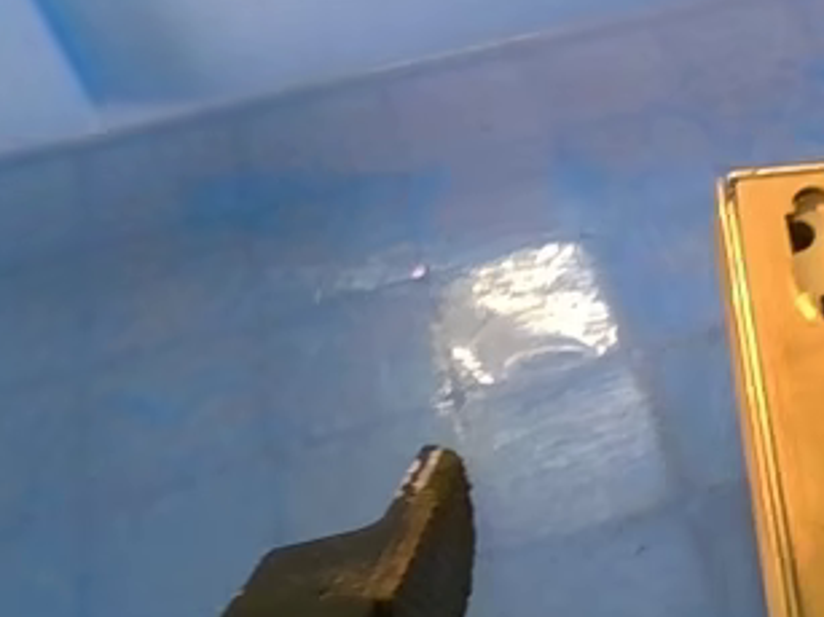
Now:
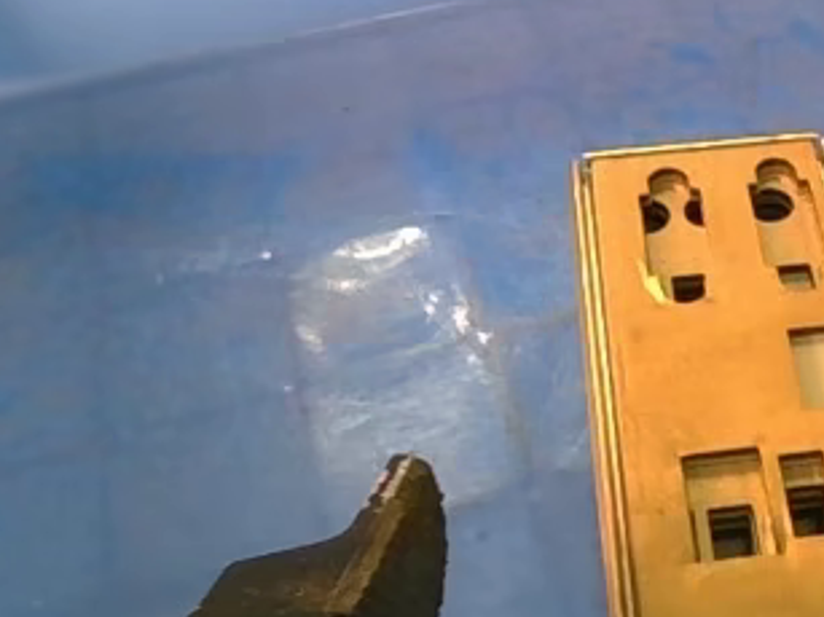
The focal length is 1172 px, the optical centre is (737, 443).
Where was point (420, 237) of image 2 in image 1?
[566, 255]
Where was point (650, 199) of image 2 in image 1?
[796, 218]
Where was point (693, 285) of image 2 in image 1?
out of view
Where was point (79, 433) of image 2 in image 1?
[248, 446]
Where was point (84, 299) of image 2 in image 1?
[246, 315]
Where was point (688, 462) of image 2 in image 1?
out of view
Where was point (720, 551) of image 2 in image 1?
out of view
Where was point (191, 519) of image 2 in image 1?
hidden
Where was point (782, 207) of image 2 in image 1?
out of view
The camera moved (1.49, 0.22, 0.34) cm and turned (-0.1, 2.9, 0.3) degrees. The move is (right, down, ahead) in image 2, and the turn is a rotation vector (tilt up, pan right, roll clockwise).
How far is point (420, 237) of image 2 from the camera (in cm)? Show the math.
In image 1: (566, 255)
Lens distortion: small
Corrected for the turn = (566, 255) rotated by (0.1, -2.9, -0.3) degrees = (504, 252)
Parallax in x = 504 - 420 = 84 px
Pixels from centre = 504 - 737 = -233 px
Depth = (focal length * move right - pixels from centre * move ahead) / parallax = (1172 * 1.49 - (-233) * 0.34) / 84 = (1746.28 - (-79.22)) / 84 = 1825.5 / 84 = 21.7 cm
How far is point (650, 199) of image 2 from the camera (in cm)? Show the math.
In image 1: (796, 218)
Lens distortion: small
Corrected for the turn = (796, 218) rotated by (0.1, -2.9, -0.3) degrees = (735, 216)
Parallax in x = 735 - 650 = 85 px
Pixels from centre = 735 - 737 = -2 px
Depth = (focal length * move right - pixels from centre * move ahead) / parallax = (1172 * 1.49 - (-2) * 0.34) / 85 = (1746.28 - (-0.68)) / 85 = 1746.96 / 85 = 20.6 cm
